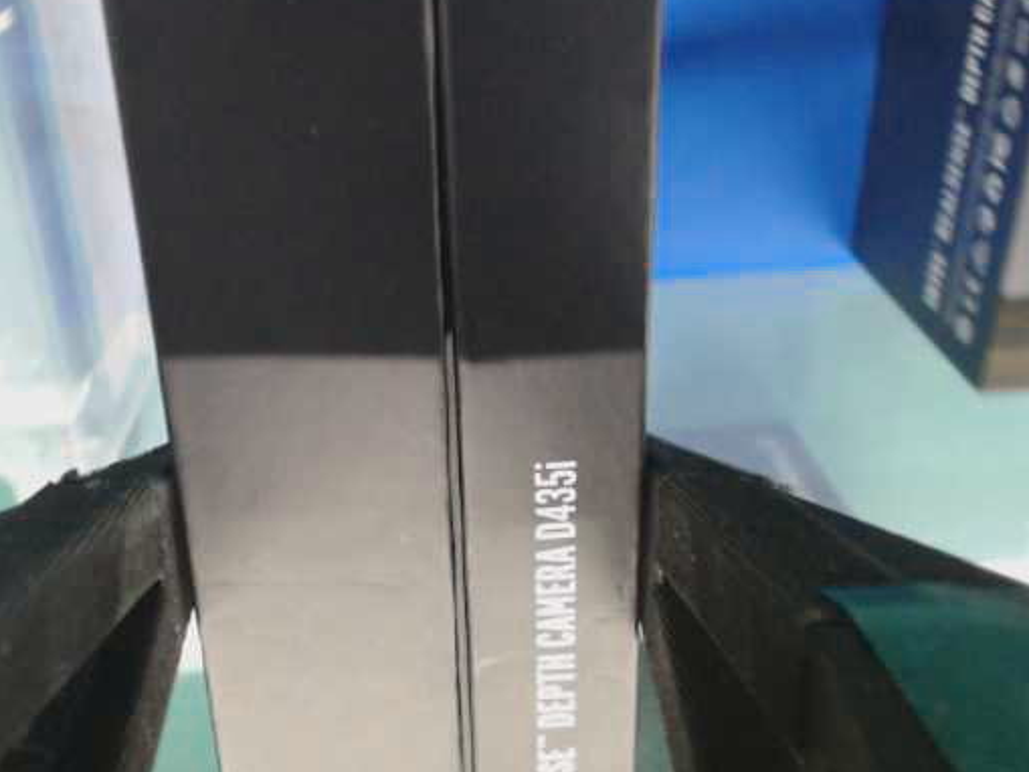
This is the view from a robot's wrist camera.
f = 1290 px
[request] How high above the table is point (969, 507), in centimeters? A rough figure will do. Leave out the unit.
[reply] 10
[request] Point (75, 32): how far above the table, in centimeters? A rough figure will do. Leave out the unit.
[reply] 11
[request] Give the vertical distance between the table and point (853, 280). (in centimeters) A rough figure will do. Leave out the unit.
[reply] 0
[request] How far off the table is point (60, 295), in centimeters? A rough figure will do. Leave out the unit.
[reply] 14
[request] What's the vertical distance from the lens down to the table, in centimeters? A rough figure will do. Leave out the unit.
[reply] 35
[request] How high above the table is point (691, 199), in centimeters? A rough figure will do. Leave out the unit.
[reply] 0
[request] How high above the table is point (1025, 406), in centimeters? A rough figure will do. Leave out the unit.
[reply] 6
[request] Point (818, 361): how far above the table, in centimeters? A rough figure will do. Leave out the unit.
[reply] 4
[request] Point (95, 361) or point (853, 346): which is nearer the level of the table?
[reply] point (853, 346)
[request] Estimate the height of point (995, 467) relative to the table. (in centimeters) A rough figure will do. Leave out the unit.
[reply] 9
